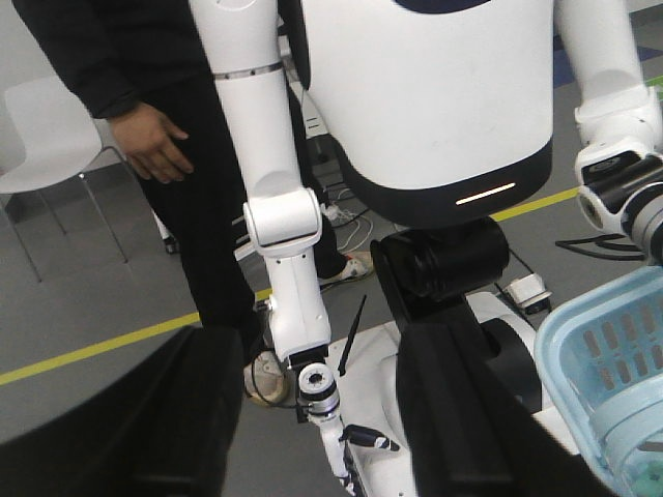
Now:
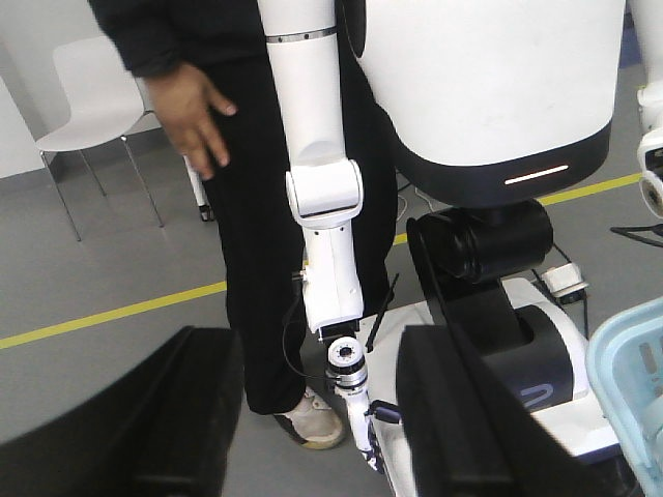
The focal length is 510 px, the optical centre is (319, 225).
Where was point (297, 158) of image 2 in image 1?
[254, 190]
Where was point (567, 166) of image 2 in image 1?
[514, 183]
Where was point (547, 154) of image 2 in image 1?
[494, 174]
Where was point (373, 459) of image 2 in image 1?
[351, 484]
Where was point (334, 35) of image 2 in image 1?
[280, 70]
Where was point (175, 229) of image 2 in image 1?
[140, 264]
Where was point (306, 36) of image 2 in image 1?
[252, 73]
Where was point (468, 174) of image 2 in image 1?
[421, 196]
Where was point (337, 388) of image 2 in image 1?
[310, 416]
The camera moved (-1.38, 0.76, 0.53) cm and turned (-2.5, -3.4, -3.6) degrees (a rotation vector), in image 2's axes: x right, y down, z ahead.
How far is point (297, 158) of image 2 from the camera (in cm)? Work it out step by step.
Same point in image 1: (254, 190)
Lens distortion: small
With the camera's turn undone = (254, 190) rotated by (2.5, 3.4, 3.6) degrees = (287, 165)
Parallax in x = 287 - 297 = -10 px
Pixels from centre = 287 - 319 = -32 px
Depth = (focal length × move right - pixels from centre × move ahead) / parallax = (510 × (-1.38) - (-32) × 0.53) / (-10) = (-703.8 - (-16.96)) / (-10) = -686.84 / (-10) = 68.7 cm
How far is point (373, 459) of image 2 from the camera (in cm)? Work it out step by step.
Same point in image 1: (351, 484)
Lens distortion: small
With the camera's turn undone = (351, 484) rotated by (2.5, 3.4, 3.6) degrees = (365, 460)
Parallax in x = 365 - 373 = -8 px, too small to triangulate
Estimated depth ≈ 91.8 cm
